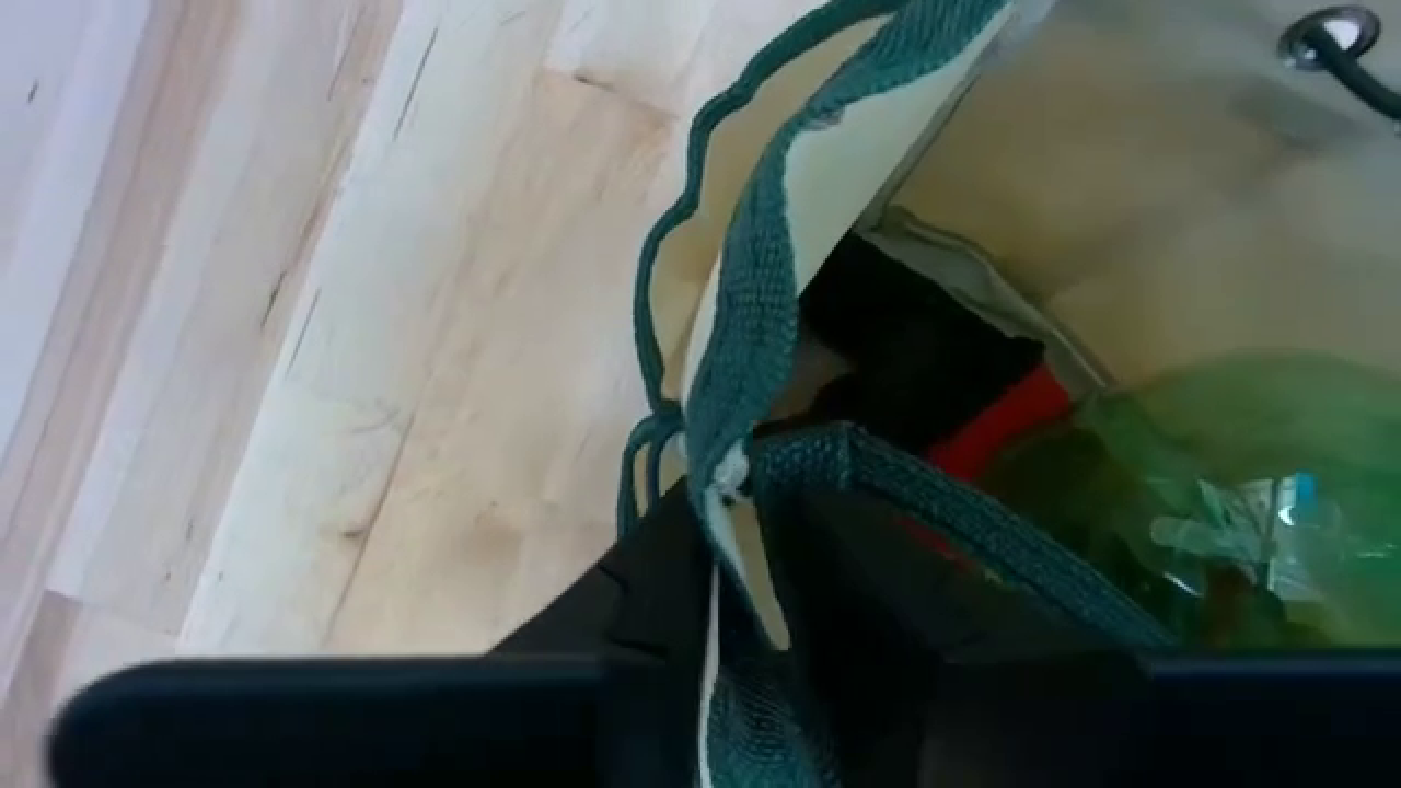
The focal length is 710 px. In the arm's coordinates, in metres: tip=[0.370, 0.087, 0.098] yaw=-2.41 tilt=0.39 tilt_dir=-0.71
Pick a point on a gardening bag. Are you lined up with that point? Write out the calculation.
Gardening bag: at (754, 473)
Where the gripper would land: (767, 511)
Error right in the image ≈ -0.003 m
Error up in the image ≈ 0.008 m
Image right, in the arm's axes = (cos(yaw), sin(yaw)) = (cos(-2.41), sin(-2.41)) = (-0.744, -0.668)
Image up, in the arm's axes = (-sin(yaw), cos(yaw)) = (0.668, -0.744)
Move = error right × image right + error up × image up = -0.003 × (-0.744, -0.668) + 0.008 × (0.668, -0.744) = (0.008, -0.004) m
Goal = tip + move = (0.370, 0.087) + (0.008, -0.004) = (0.378, 0.083) m
Distance to move = √(0.008² + (-0.004)²) = 0.009 m
Lined up (within 0.02 m)? 0.009 < 0.02, so yes
